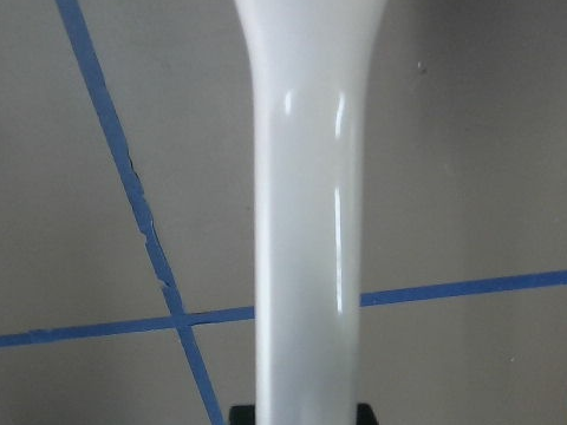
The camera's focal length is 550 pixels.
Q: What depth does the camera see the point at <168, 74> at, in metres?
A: About 0.258 m.
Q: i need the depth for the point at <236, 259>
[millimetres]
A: About 310 mm.
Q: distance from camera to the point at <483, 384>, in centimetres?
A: About 35.2 cm.
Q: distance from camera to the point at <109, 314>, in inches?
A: About 13.2 in.
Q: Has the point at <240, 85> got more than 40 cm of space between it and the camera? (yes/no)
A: No.
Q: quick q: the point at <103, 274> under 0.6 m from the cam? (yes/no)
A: Yes.
